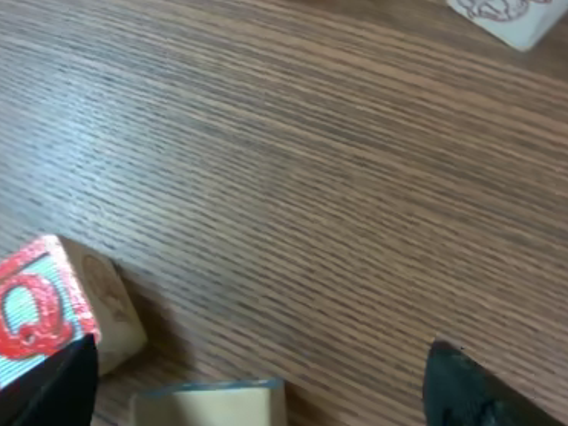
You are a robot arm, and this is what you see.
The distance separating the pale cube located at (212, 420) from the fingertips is 1.6 centimetres.
